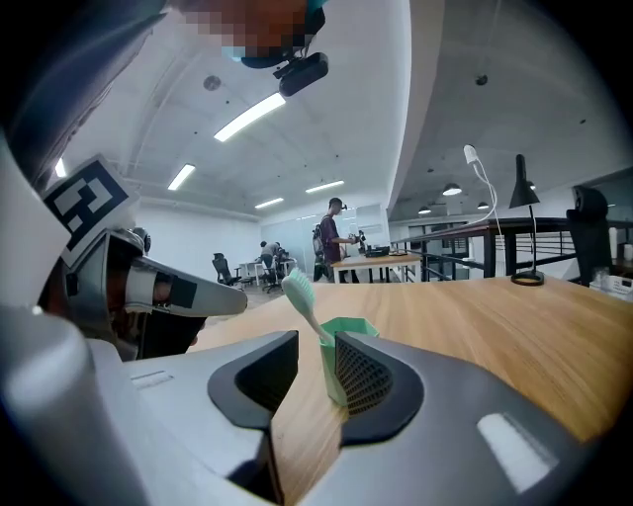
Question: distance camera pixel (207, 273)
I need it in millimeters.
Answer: 4226 millimeters

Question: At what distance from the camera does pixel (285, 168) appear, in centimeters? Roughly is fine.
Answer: 407 centimeters

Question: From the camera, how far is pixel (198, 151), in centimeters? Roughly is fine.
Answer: 247 centimeters

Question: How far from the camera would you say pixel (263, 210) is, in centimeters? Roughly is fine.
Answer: 600 centimeters

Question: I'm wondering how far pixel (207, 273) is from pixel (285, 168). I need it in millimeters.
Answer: 4145 millimeters

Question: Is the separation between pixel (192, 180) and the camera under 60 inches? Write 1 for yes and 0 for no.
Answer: 0

